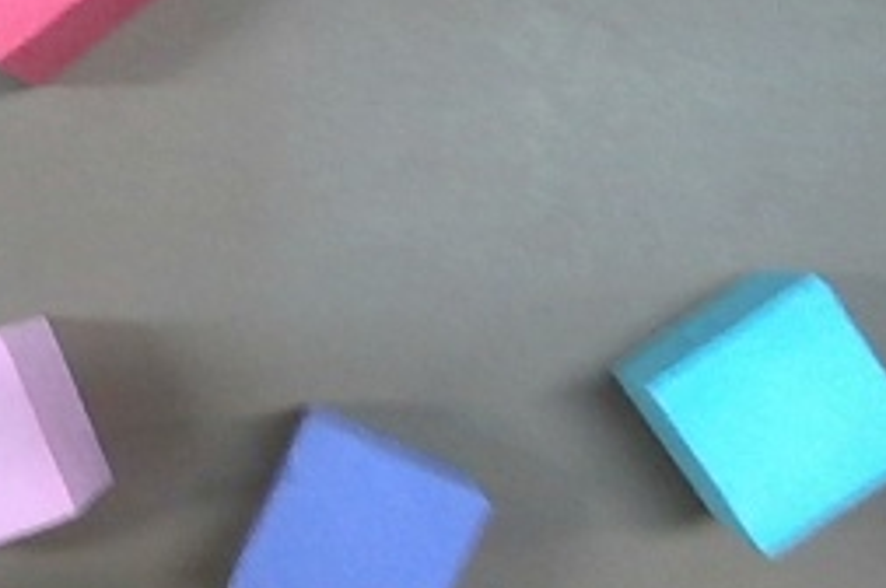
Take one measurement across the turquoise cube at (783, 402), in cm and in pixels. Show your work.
True size ≈ 6.2 cm
Endpoints: (684, 471), (866, 346)
Size in the image = sqrt((866 - 684)^2 + (471 - 346)^2) = 221 px
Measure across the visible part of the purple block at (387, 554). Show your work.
True size ≈ 6.0 cm
Endpoints: (266, 499), (454, 584)
Size in the image = sqrt((454 - 266)^2 + (584 - 499)^2) = 206 px
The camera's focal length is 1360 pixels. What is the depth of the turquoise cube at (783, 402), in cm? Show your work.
Distance = focal length * true size / size in the image = 1360 * 6.2 / 221 = 38.2 cm
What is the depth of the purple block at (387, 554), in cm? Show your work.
Distance = focal length * true size / size in the image = 1360 * 6.0 / 206 = 39.6 cm
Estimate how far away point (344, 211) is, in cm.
44.7
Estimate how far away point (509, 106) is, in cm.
44.2
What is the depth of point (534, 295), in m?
0.447
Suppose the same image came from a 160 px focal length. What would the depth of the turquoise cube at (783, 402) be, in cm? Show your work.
Distance = focal length * true size / size in the image = 160 * 6.2 / 221 = 4.5 cm
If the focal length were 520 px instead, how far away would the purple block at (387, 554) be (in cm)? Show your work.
Distance = focal length * true size / size in the image = 520 * 6.0 / 206 = 15.1 cm
